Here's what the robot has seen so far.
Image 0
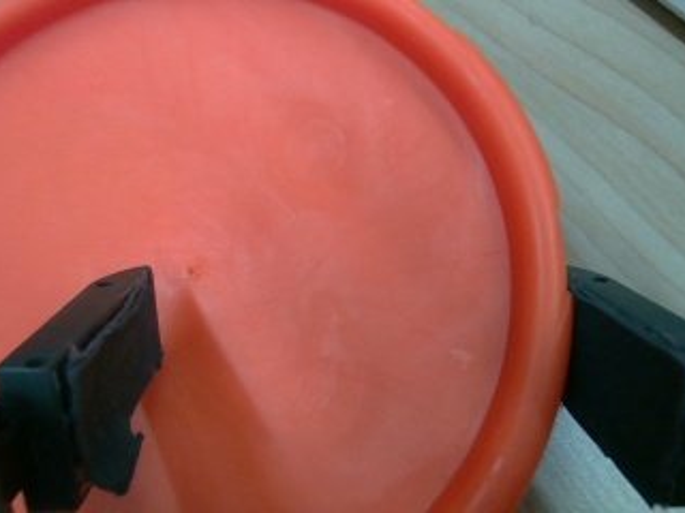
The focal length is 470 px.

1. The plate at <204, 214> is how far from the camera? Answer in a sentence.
The z-distance from the camera to the plate at <204, 214> is 96 mm.
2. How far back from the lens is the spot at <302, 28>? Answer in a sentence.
The spot at <302, 28> appears at a camera distance of 102 mm.
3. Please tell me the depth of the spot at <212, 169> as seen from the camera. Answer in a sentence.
From the lens, the spot at <212, 169> is about 98 mm away.
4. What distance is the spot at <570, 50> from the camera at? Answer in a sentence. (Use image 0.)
Seen from the camera, the spot at <570, 50> lies at a depth of 136 mm.
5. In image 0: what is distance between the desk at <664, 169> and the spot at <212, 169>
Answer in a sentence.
The estimated distance from the spot at <212, 169> to the desk at <664, 169> is 111 mm.
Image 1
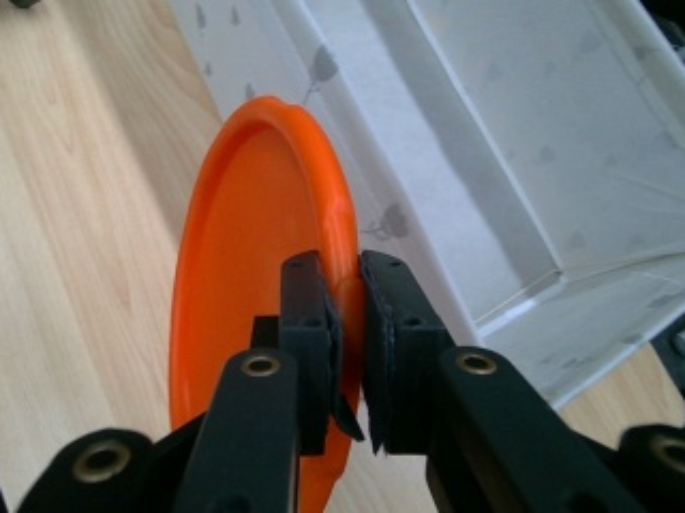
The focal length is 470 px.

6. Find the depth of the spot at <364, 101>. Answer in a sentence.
From the viewpoint of this photo, the spot at <364, 101> is 484 mm away.
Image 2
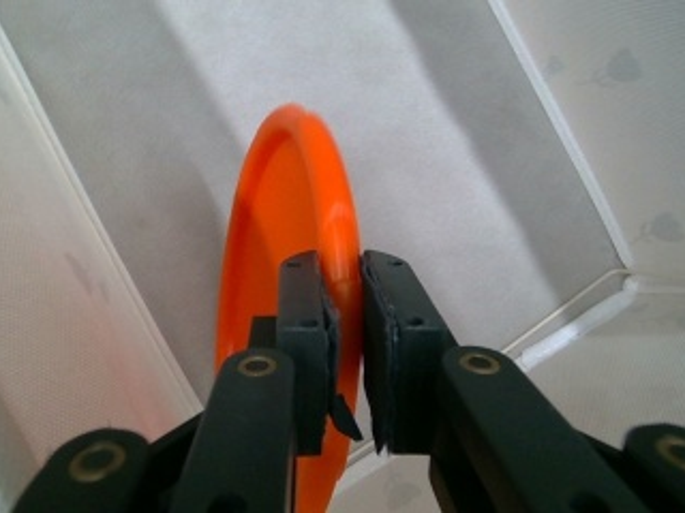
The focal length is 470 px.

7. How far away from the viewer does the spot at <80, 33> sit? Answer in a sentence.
The camera sees the spot at <80, 33> at a depth of 236 mm.
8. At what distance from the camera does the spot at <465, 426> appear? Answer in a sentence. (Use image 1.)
The distance from the camera to the spot at <465, 426> is 65 mm.
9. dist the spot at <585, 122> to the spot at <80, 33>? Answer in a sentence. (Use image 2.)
The Euclidean distance from the spot at <585, 122> to the spot at <80, 33> measures 290 mm.
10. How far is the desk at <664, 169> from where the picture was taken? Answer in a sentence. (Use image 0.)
Relative to the camera, the desk at <664, 169> sits at a depth of 123 mm.
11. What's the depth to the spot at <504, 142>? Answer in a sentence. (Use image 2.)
From the lens, the spot at <504, 142> is about 288 mm away.
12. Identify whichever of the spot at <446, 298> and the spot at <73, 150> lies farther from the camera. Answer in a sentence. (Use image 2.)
Of the spot at <446, 298> and the spot at <73, 150>, the more remote from the camera is the spot at <446, 298>.
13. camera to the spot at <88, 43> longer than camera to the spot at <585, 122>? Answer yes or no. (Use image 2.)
No
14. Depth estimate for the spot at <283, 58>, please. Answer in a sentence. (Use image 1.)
The spot at <283, 58> appears at a camera distance of 281 mm.
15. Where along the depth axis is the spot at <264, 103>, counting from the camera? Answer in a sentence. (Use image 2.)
The spot at <264, 103> appears at a camera distance of 257 mm.
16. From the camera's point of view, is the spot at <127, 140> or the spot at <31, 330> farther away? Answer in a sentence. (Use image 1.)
Of the spot at <31, 330> and the spot at <127, 140>, the one sitting further away is the spot at <127, 140>.
